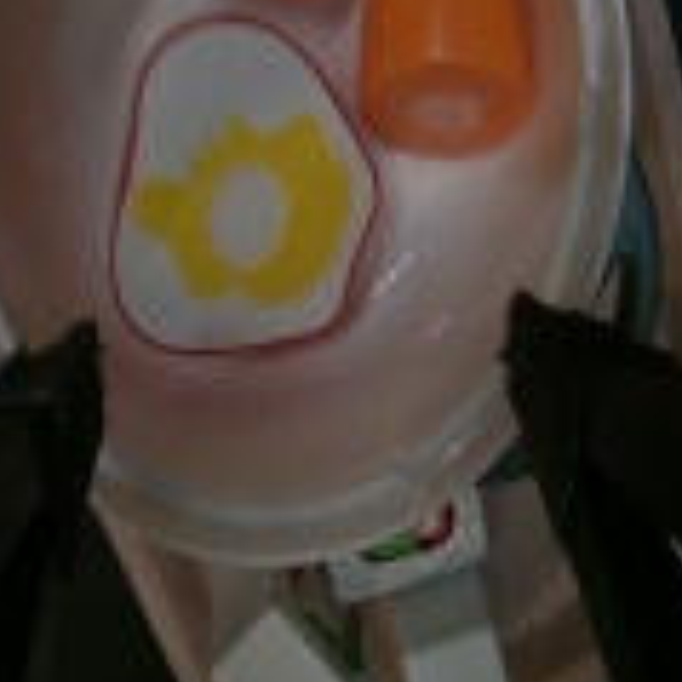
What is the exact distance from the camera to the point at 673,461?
0.336 ft

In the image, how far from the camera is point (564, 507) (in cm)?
13.2

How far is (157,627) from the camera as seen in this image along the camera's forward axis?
9.18 inches

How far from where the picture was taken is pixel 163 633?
0.766 feet

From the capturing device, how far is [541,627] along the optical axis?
0.823 ft
